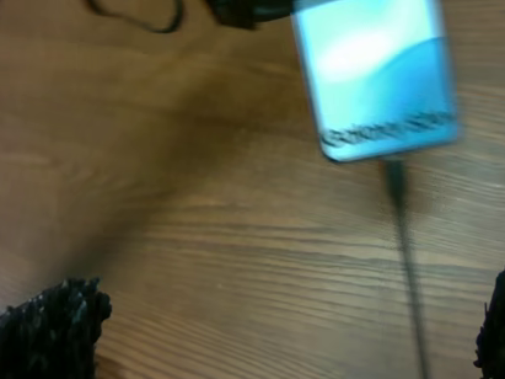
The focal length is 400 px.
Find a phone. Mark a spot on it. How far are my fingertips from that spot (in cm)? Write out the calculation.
Where the fingertips would meet: at (295, 302), depth ≈ 9.5 cm
Phone: at (369, 32), depth ≈ 21.5 cm
Ahead = object depth − fingertip depth = 21.5 − 9.5 = 12.0 cm
Right of the fingertips ≈ 4.0 cm
Down from the fingertips ≈ -10.1 cm
Straight-line distance = √(ahead² + right² + down²) = √(12.0² + 4.0² + (-10.1)²) = 16.2 cm
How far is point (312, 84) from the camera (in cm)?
21.9
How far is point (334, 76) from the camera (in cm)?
21.5
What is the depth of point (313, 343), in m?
0.356
